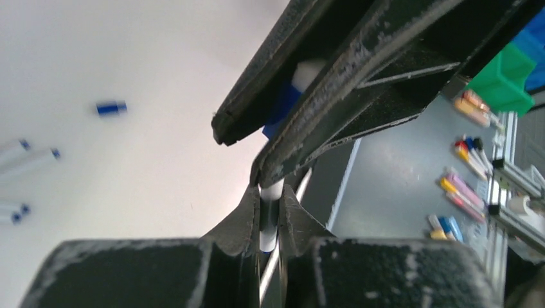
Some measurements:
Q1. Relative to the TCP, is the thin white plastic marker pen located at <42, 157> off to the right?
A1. nope

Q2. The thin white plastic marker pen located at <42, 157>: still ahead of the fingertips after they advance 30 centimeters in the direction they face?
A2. nope

